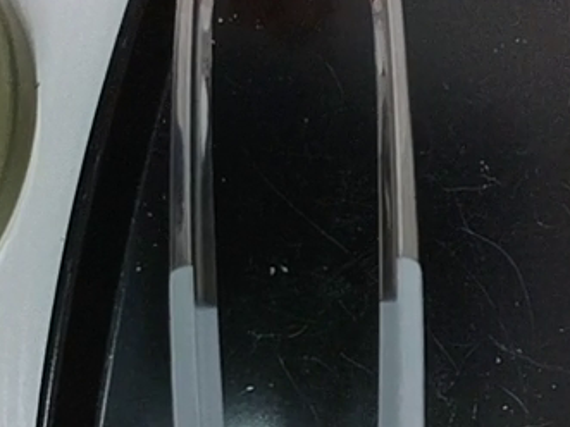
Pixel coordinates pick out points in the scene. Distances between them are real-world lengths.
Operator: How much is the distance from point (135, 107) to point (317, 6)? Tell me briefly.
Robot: Estimated: 3.0 in.
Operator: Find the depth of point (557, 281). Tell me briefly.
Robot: It's 8.0 in away.
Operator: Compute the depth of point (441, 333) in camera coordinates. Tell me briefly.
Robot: It's about 8.0 in away.
